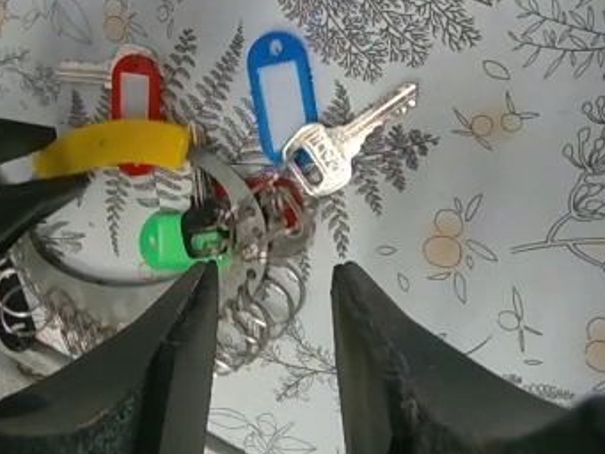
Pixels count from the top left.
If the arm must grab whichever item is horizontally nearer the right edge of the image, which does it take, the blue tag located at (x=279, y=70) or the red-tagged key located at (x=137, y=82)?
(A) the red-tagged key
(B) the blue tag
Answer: B
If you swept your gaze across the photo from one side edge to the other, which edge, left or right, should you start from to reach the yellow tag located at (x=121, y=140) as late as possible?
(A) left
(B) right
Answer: B
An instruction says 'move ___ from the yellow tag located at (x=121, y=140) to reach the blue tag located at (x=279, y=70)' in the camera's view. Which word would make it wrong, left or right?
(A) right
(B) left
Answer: B
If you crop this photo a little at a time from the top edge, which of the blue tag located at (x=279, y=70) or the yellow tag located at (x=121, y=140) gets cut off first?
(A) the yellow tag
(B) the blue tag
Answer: B
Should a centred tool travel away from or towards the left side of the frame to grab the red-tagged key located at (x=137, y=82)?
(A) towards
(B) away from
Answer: A
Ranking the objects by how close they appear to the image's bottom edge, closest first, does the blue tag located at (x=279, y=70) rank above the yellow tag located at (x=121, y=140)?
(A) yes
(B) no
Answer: B
